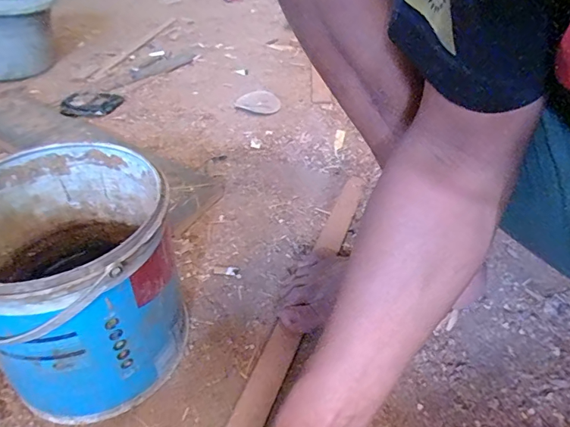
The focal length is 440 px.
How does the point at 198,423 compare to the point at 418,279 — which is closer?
the point at 418,279

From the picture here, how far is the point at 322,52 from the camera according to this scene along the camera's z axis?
0.382 metres

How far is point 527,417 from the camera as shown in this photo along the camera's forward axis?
0.435 metres

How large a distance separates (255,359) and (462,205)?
0.264m

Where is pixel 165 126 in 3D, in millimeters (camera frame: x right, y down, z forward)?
(-233, -171, 836)

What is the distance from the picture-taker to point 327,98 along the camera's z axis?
920 millimetres

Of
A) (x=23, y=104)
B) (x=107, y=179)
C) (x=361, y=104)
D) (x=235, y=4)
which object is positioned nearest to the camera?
(x=361, y=104)

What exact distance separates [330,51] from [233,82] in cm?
65.5

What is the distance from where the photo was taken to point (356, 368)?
30.8 centimetres

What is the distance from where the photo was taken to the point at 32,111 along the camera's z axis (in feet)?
2.744

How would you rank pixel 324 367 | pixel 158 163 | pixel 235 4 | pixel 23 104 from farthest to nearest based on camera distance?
pixel 235 4 > pixel 23 104 > pixel 158 163 > pixel 324 367

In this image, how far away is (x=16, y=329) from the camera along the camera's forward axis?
0.306 meters

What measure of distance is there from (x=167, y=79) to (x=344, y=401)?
0.875m

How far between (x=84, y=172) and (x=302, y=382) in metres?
0.301

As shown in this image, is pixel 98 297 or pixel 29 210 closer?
pixel 98 297

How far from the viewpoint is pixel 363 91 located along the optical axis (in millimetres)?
386

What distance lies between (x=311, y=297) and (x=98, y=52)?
989mm

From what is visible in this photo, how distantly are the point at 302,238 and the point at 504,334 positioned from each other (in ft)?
0.849

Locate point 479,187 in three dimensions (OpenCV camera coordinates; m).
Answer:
(0.137, -0.019, 0.318)

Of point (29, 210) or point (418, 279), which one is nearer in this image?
point (418, 279)

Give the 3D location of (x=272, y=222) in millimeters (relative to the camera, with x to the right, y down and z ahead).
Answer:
(-18, 13, 627)

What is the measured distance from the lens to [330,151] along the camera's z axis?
2.526 feet

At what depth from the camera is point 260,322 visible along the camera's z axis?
500 millimetres
